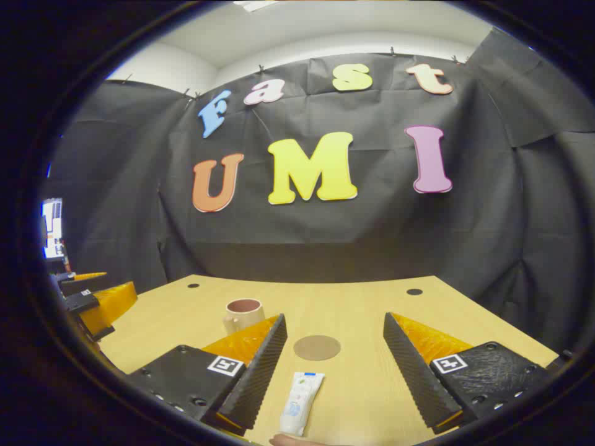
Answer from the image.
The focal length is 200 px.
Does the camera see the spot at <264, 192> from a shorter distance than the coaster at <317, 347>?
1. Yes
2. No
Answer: 2
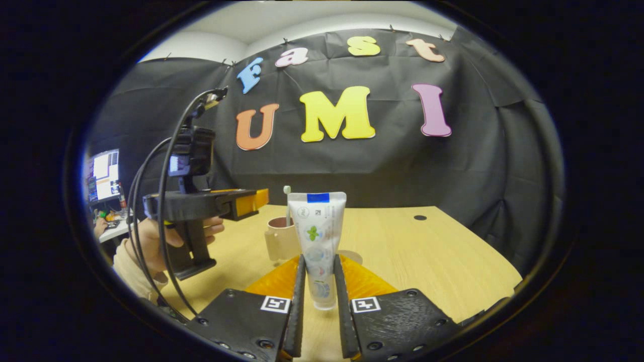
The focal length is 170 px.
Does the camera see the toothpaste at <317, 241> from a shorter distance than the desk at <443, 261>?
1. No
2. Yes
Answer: 2
